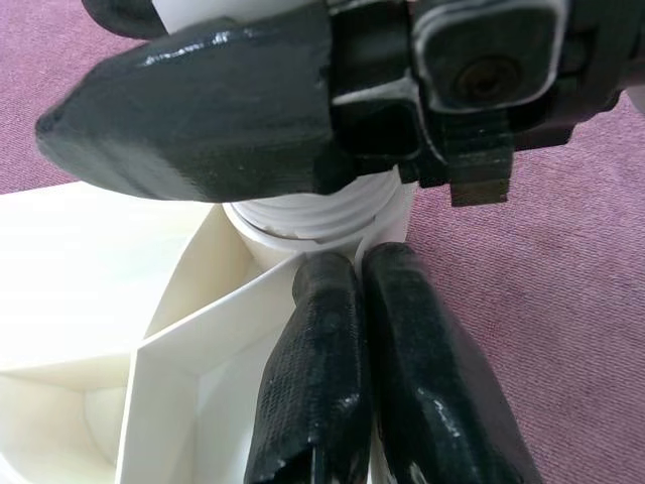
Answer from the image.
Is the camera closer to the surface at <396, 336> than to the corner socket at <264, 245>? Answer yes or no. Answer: Yes
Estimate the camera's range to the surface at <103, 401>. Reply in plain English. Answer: The depth is 5.9 inches.
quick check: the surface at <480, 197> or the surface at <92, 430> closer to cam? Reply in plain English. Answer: The closer one is the surface at <480, 197>.
